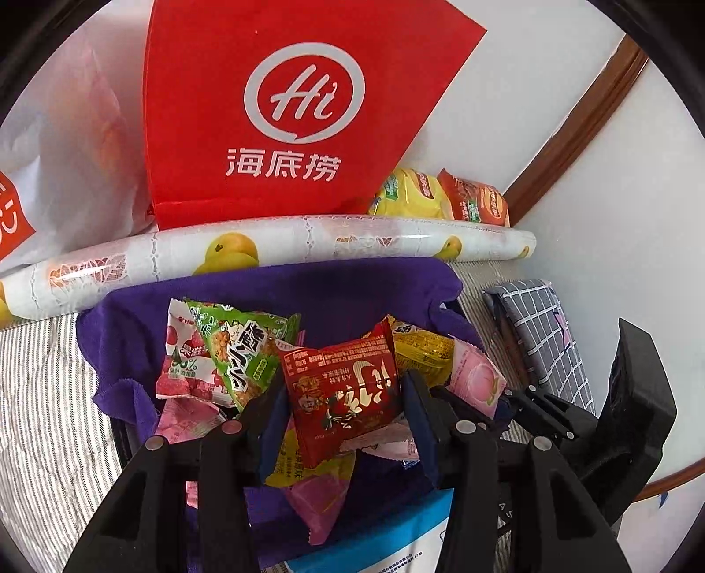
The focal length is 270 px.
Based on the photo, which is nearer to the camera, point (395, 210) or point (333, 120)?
point (333, 120)

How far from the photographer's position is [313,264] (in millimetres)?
228

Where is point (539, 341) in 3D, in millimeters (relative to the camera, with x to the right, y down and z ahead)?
(279, 51, 320)

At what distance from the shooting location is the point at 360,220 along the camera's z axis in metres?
0.24

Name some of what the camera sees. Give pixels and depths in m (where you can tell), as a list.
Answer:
- red snack packet (343, 397): 0.102 m
- red paper bag (287, 110): 0.150 m
- fruit-printed roll (308, 240): 0.213 m
- purple cloth (353, 287): 0.254 m
- striped bed cover (39, 397)

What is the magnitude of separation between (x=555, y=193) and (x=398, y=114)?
1.795 ft

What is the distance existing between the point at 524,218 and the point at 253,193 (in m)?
0.65

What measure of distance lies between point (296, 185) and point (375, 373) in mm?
184

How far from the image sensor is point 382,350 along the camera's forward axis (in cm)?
11.5

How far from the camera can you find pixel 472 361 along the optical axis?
0.503 ft

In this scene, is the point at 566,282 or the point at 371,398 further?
the point at 566,282

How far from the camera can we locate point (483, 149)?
40.4cm

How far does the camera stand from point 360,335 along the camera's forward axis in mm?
246

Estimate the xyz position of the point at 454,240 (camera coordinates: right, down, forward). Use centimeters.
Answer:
(13.0, -8.1, 30.5)

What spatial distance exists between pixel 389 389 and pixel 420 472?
139 mm

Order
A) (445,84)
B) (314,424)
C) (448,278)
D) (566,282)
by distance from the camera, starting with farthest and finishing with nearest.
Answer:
(566,282) > (448,278) > (445,84) > (314,424)

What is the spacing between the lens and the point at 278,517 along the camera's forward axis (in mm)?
146

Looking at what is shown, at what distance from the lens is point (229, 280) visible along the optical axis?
193 millimetres
